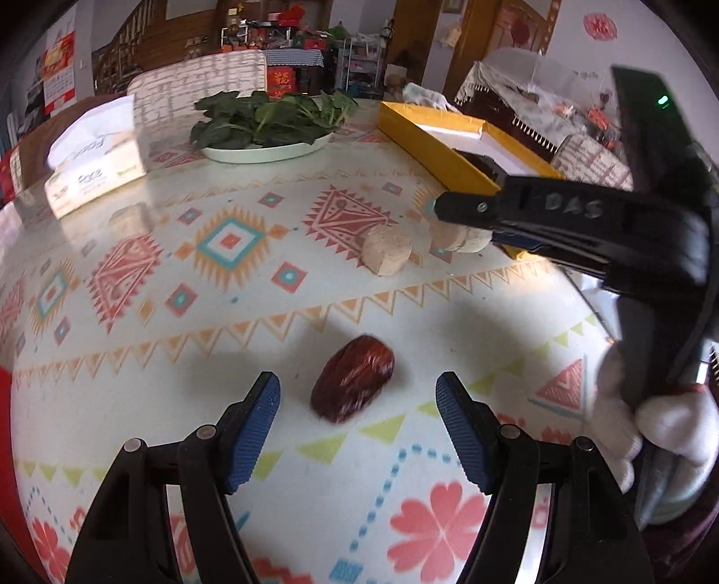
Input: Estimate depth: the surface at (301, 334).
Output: 14.6 cm
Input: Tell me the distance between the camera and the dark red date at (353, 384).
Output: 11.1 cm
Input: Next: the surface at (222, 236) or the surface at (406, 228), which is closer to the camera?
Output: the surface at (222, 236)
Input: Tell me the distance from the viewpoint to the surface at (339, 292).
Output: 16.6 cm
